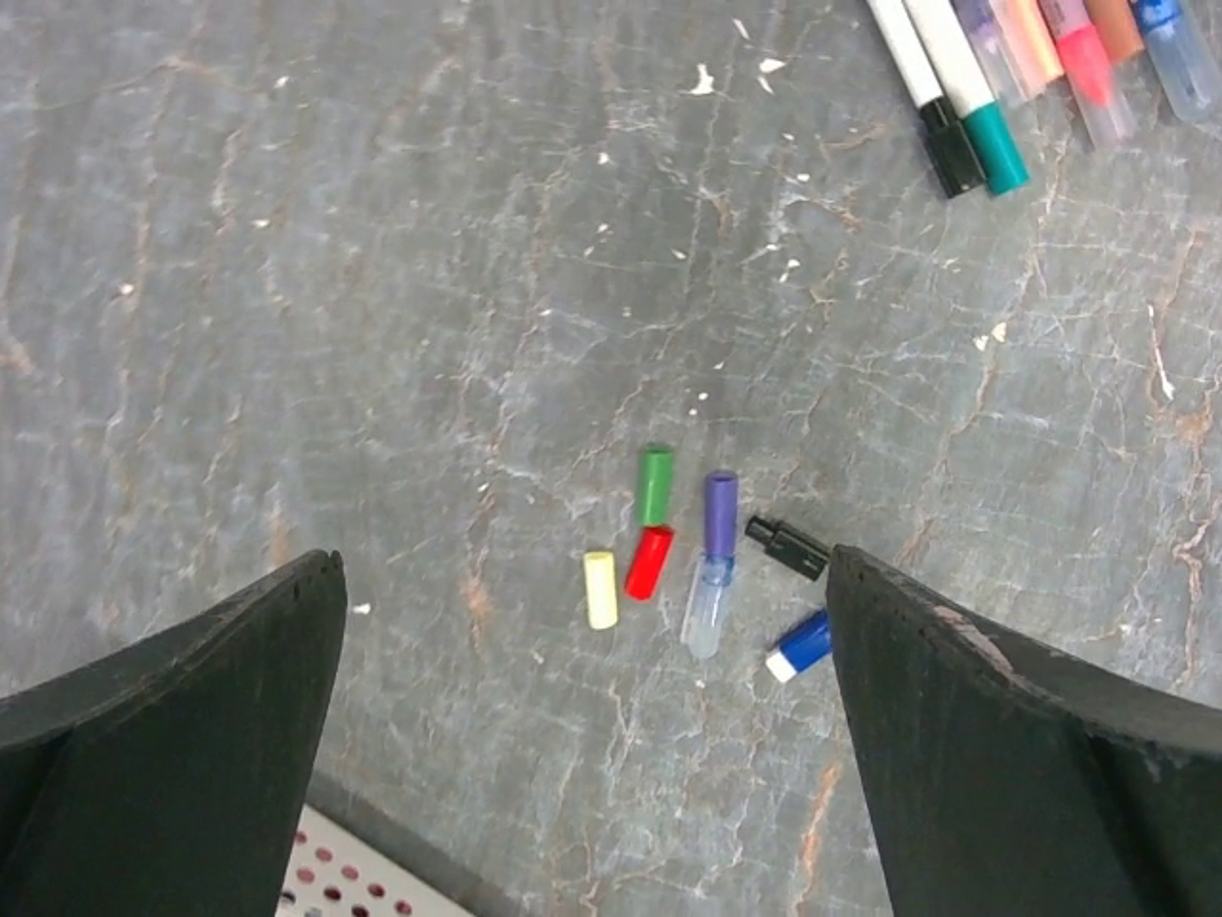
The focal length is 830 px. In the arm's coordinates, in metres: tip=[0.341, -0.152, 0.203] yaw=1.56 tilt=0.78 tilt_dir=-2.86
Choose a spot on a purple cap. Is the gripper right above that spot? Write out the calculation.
Purple cap: at (718, 482)
Spot straight below the gripper: (714, 441)
Offset right in the picture ≈ 0.003 m
Offset up in the picture ≈ -0.015 m
Picture right, in the arm's axes = (cos(yaw), sin(yaw)) = (cos(1.56), sin(1.56)) = (0.011, 1.000)
Picture up, in the arm's axes = (-sin(yaw), cos(yaw)) = (-1.000, 0.011)
Move = offset right × picture right + offset up × picture up = 0.003 × (0.011, 1.000) + (-0.015) × (-1.000, 0.011) = (0.015, 0.003) m
New position = tip + move = (0.341, -0.152) + (0.015, 0.003) = (0.356, -0.149) m
Distance to move = √(0.015² + 0.003²) = 0.015 m
Lined up (within 0.02 m)? 0.015 < 0.02, so yes
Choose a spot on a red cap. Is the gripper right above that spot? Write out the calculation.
Red cap: at (655, 535)
Spot straight below the gripper: (714, 441)
Offset right in the picture ≈ -0.022 m
Offset up in the picture ≈ -0.037 m
Picture right, in the arm's axes = (cos(yaw), sin(yaw)) = (cos(1.56), sin(1.56)) = (0.011, 1.000)
Picture up, in the arm's axes = (-sin(yaw), cos(yaw)) = (-1.000, 0.011)
Move = offset right × picture right + offset up × picture up = -0.022 × (0.011, 1.000) + (-0.037) × (-1.000, 0.011) = (0.037, -0.022) m
New position = tip + move = (0.341, -0.152) + (0.037, -0.022) = (0.378, -0.174) m
Distance to move = √(0.037² + (-0.022)²) = 0.043 m
Lined up (within 0.02 m)? 0.043 ≥ 0.02, so no
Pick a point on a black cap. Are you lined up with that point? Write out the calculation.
Black cap: at (953, 161)
Spot straight below the gripper: (714, 441)
Offset right in the picture ≈ 0.083 m
Offset up in the picture ≈ 0.102 m
Picture right, in the arm's axes = (cos(yaw), sin(yaw)) = (cos(1.56), sin(1.56)) = (0.011, 1.000)
Picture up, in the arm's axes = (-sin(yaw), cos(yaw)) = (-1.000, 0.011)
Move = offset right × picture right + offset up × picture up = 0.083 × (0.011, 1.000) + 0.102 × (-1.000, 0.011) = (-0.101, 0.084) m
New position = tip + move = (0.341, -0.152) + (-0.101, 0.084) = (0.240, -0.068) m
Distance to move = √((-0.101)² + 0.084²) = 0.131 m
Lined up (within 0.02 m)? 0.131 ≥ 0.02, so no
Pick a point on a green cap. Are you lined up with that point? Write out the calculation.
Green cap: at (988, 125)
Spot straight below the gripper: (714, 441)
Offset right in the picture ≈ 0.093 m
Offset up in the picture ≈ 0.113 m
Picture right, in the arm's axes = (cos(yaw), sin(yaw)) = (cos(1.56), sin(1.56)) = (0.011, 1.000)
Picture up, in the arm's axes = (-sin(yaw), cos(yaw)) = (-1.000, 0.011)
Move = offset right × picture right + offset up × picture up = 0.093 × (0.011, 1.000) + 0.113 × (-1.000, 0.011) = (-0.112, 0.094) m
New position = tip + move = (0.341, -0.152) + (-0.112, 0.094) = (0.229, -0.058) m
Distance to move = √((-0.112)² + 0.094²) = 0.146 m
Lined up (within 0.02 m)? 0.146 ≥ 0.02, so no
